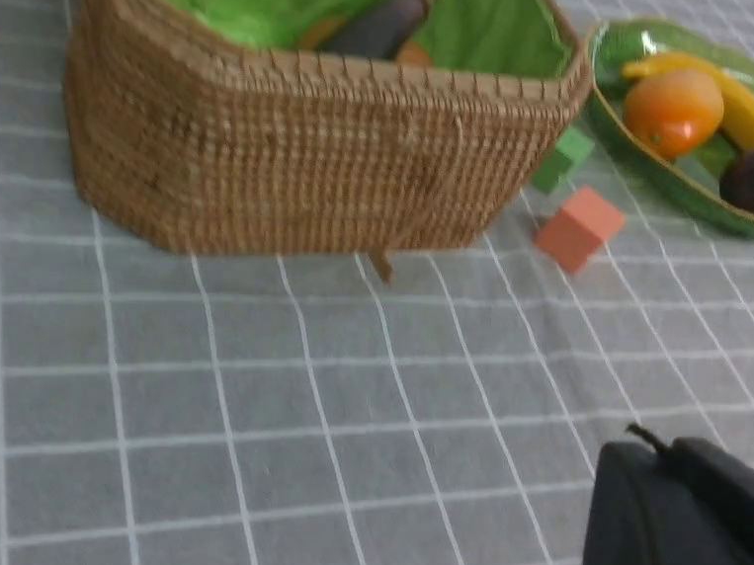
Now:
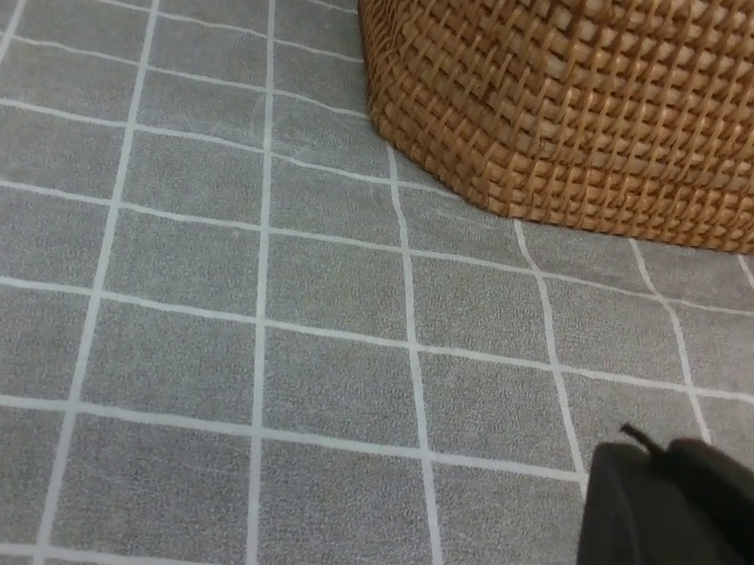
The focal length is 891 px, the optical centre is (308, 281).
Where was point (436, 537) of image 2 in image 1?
[127, 498]
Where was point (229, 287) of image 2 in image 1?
out of view
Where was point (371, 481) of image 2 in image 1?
[83, 470]
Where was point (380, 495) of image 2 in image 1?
[90, 478]
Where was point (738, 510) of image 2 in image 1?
on the gripper
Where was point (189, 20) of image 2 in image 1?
out of view
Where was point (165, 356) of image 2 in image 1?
out of view
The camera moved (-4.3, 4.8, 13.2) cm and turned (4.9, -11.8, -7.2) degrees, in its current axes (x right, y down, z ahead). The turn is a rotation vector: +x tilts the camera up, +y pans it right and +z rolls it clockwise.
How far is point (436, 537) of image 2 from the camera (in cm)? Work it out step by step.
Match in image 1: (127, 498)
Lens distortion: small
Without the rotation = (127, 498) rotated by (-4.9, 11.8, 7.2) degrees = (280, 561)
Disparity in x = 280 - 436 = -156 px
Pixels from centre = 280 - 308 = -28 px
Depth = (focal length * move right - pixels from centre * move ahead) / disparity = (891 * (-4.3) - (-28) * 13.2) / (-156) = (-3831.3 - (-369.6)) / (-156) = -3461.7 / (-156) = 22.2 cm
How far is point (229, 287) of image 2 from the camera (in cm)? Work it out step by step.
Match in image 1: out of view, so can't triangulate
Estimated depth: about 26.5 cm
